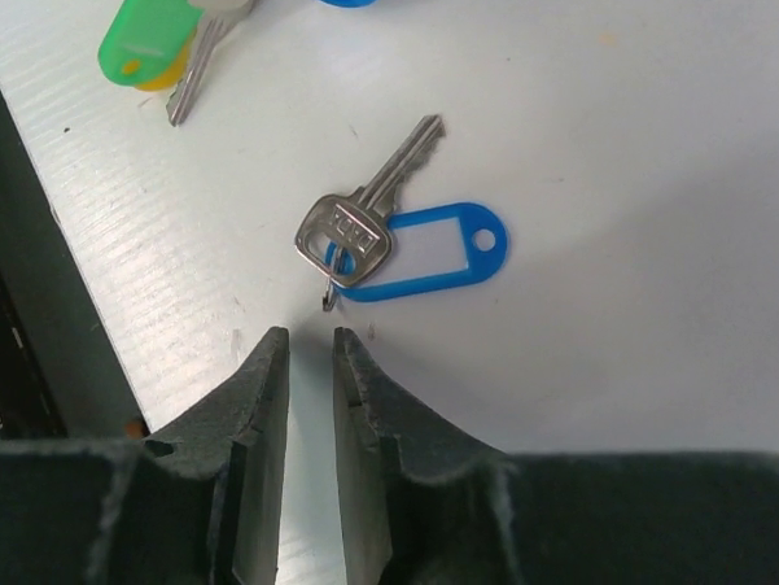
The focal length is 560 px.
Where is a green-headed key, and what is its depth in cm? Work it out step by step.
Position in the image: (156, 20)
Edges: (119, 10), (190, 34)
Size in the image = √((190 - 119)² + (34 - 10)²) = 75 px
Physical size ≈ 1.9 cm
Depth = focal length × physical size / size in the image = 560 × 1.9 / 75 = 14.2 cm
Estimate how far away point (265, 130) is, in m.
0.160
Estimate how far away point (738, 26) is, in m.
0.144
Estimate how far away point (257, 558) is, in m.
0.070
